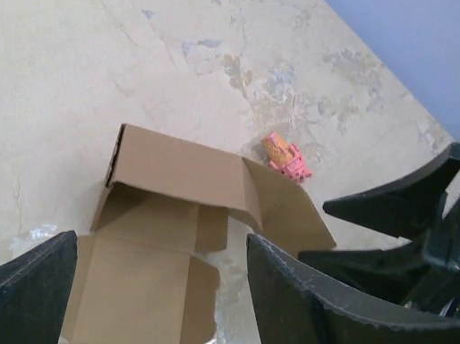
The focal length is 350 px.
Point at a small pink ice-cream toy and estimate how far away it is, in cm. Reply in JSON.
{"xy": [287, 161], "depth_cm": 41.3}
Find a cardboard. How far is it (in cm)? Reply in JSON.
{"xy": [140, 309], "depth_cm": 33.0}
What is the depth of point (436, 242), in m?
0.20
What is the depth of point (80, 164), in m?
0.36
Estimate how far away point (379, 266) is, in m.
0.23
